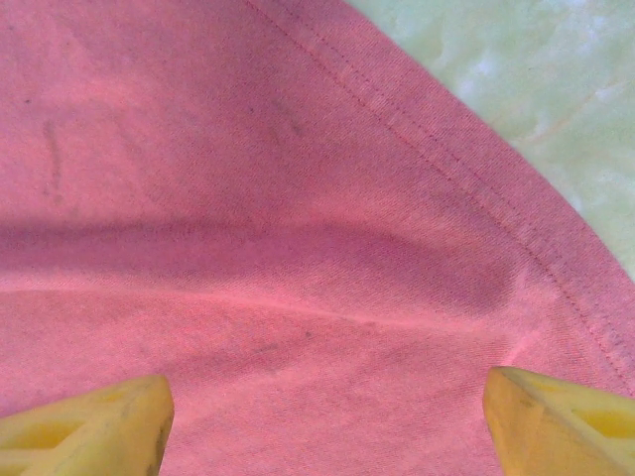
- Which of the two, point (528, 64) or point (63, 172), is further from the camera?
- point (63, 172)
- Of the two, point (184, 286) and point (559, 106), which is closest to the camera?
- point (559, 106)
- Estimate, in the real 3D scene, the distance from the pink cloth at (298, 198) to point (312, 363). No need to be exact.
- roughly 0.06 metres
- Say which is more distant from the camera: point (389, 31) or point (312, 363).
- point (312, 363)
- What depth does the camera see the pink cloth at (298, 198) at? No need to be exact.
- roughly 0.13 metres
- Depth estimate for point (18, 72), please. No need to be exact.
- roughly 0.14 metres
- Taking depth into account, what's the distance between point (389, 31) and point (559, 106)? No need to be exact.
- roughly 0.06 metres
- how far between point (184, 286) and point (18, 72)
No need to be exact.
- roughly 0.10 metres
